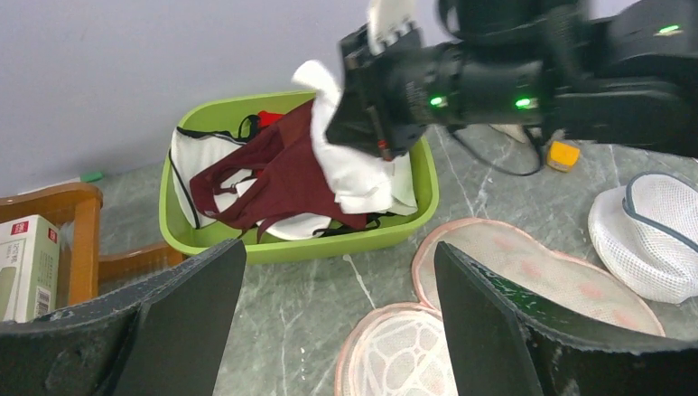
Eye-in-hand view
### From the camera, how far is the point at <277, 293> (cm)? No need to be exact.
Its depth is about 50 centimetres.

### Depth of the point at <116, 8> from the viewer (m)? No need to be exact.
The point at <116, 8> sits about 0.47 metres away.

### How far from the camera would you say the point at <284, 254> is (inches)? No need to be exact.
The camera is 19 inches from the point at <284, 254>.

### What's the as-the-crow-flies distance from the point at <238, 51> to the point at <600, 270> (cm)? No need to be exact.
Just about 59 centimetres.

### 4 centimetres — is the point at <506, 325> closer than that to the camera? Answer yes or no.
No.

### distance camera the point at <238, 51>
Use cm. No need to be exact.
Estimated at 57 centimetres.

